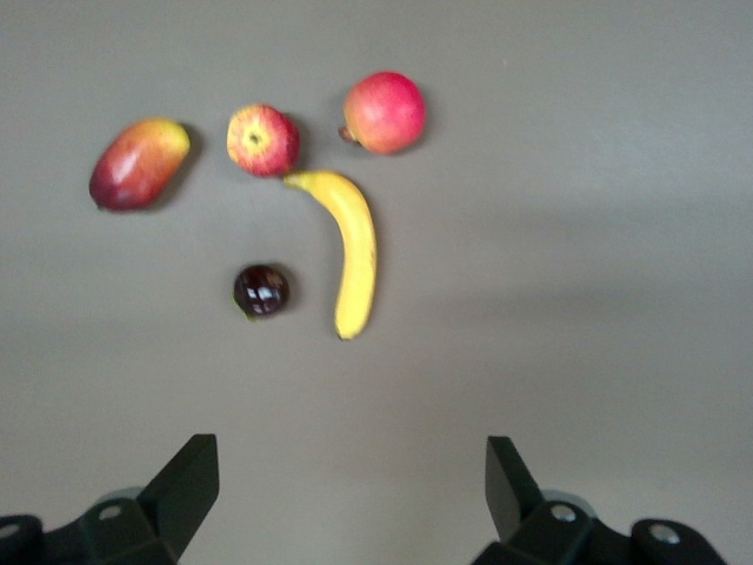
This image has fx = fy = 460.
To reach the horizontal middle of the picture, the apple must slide right.
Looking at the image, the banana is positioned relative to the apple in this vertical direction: down.
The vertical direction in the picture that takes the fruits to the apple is up.
